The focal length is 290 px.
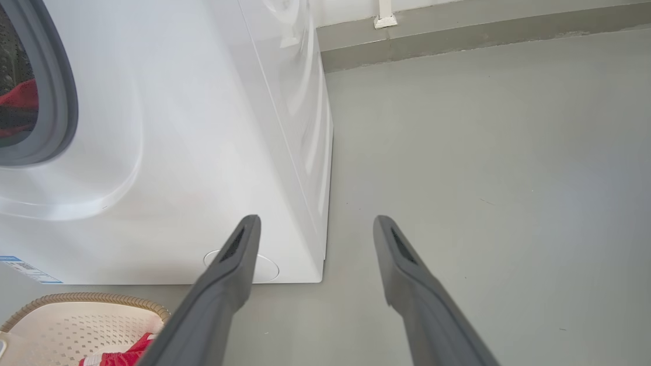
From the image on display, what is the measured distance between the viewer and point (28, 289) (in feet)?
1.745

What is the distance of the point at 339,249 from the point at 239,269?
16.15 inches

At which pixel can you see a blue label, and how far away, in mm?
(22, 268), 460 mm

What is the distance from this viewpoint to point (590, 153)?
506 millimetres

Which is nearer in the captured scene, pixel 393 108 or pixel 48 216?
pixel 48 216

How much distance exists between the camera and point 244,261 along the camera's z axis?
0.075 m

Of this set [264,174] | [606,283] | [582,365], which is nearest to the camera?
[264,174]

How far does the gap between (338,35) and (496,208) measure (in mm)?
720

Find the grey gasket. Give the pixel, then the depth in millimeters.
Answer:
(59, 84), 211 millimeters

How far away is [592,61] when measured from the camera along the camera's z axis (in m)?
0.680

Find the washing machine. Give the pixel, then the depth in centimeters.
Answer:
[197, 112], 20.9 centimeters

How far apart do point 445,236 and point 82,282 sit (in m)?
0.640

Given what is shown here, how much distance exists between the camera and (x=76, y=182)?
30.2 cm

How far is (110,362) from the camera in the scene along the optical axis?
1.036 ft

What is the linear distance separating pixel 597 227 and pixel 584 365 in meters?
0.203

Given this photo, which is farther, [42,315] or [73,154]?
[42,315]

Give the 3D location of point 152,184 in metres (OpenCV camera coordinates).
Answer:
(-0.172, 0.002, 0.268)

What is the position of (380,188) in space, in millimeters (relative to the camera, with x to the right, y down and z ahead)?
(104, 10, 545)

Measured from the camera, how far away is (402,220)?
1.600 feet

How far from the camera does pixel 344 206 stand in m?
0.530
